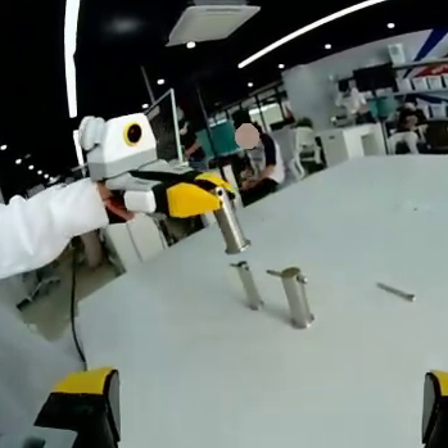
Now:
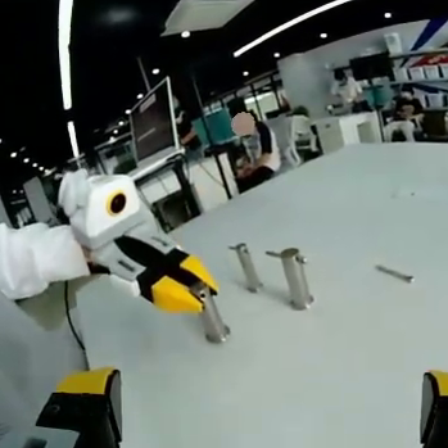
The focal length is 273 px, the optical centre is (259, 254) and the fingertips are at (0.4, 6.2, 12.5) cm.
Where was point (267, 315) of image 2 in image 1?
[268, 333]
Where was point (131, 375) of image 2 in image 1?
[129, 382]
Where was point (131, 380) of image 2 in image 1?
[129, 388]
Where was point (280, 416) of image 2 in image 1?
[279, 433]
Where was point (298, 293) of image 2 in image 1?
[299, 312]
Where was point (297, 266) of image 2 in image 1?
[297, 285]
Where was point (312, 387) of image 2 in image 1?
[311, 405]
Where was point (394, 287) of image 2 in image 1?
[396, 305]
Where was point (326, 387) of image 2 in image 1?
[325, 405]
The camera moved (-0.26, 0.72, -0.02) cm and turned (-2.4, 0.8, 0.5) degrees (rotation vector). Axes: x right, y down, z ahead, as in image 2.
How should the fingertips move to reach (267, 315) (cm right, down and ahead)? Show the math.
Same point in image 1: (268, 333)
Lens distortion: small
With the camera's turn undone = (268, 333) rotated by (2.4, -0.8, -0.5) degrees = (265, 321)
Parallax in y = 321 - 315 = 6 px, too small to triangulate
Depth by eye ≈ 29.3 cm
Right of the camera = (x - centre x) · depth / focal length = (267 - 259) · 29.3 / 273 = 0.9 cm
Down from the camera = (y - centre y) · depth / focal length = (315 - 254) · 29.3 / 273 = 6.5 cm
Offset = (right, down, depth) - fingertips = (0.9, 6.5, 29.3) - (0.4, 6.2, 12.5) = (0.5, 0.3, 16.8) cm
Between the fingers? no
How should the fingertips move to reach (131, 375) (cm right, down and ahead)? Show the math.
Same point in image 1: (129, 382)
Lens distortion: too large to triangulate
Depth by eye ≈ 25.6 cm
Right of the camera ≈ -14.1 cm
Down from the camera ≈ 13.3 cm
Offset = (right, down, depth) - fingertips = (-14.1, 13.3, 25.6) - (0.4, 6.2, 12.5) = (-14.5, 7.1, 13.1) cm
Between the fingers? no
